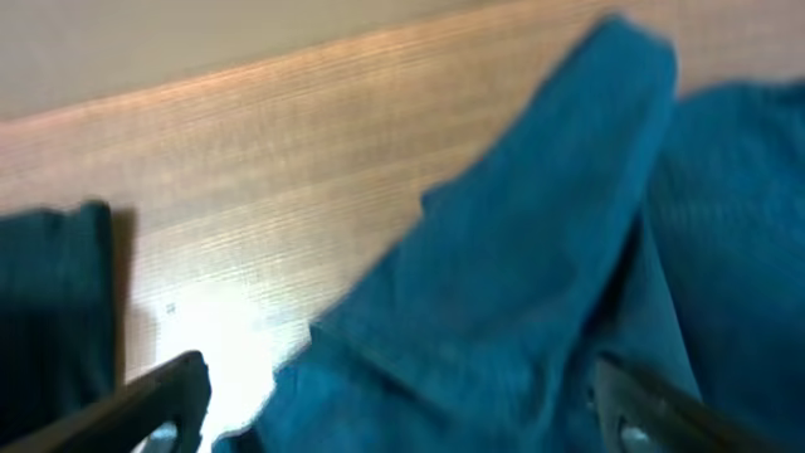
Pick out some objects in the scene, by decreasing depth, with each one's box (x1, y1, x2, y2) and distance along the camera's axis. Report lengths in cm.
1. dark teal folded cloth: [0, 203, 114, 445]; 20.5 cm
2. blue cloth: [215, 19, 805, 453]; 20.5 cm

